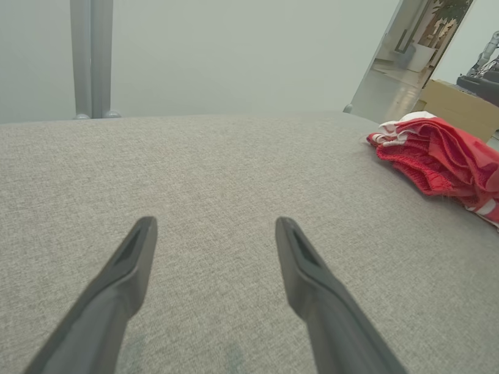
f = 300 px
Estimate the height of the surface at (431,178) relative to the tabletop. 20 millimeters
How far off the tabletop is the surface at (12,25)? 16 millimeters
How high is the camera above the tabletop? 135 millimeters
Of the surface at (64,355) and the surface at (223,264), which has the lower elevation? The surface at (223,264)
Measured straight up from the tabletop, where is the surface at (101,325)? 68 millimeters
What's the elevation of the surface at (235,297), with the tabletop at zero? 0 millimeters
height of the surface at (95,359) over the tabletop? 67 millimeters
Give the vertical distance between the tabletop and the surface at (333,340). 79 millimeters
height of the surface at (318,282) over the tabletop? 80 millimeters
